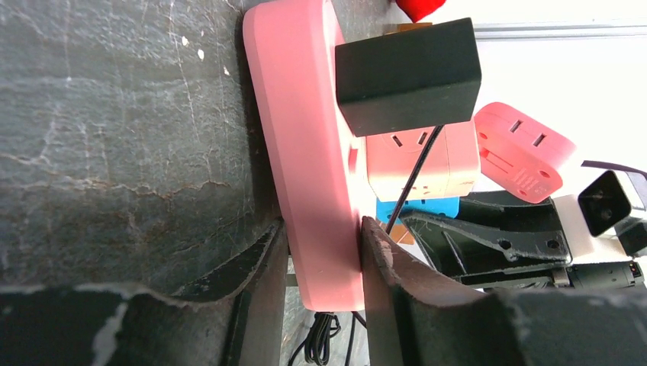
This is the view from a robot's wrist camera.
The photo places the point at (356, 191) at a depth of 144 mm.
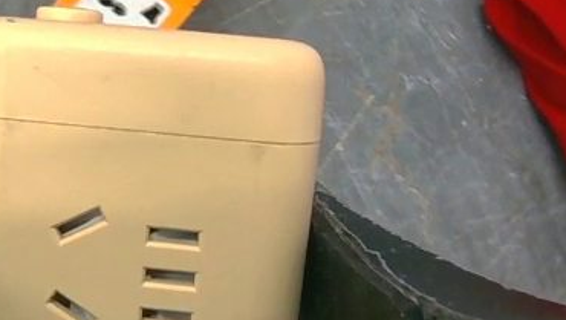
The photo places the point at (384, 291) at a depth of 84 mm.
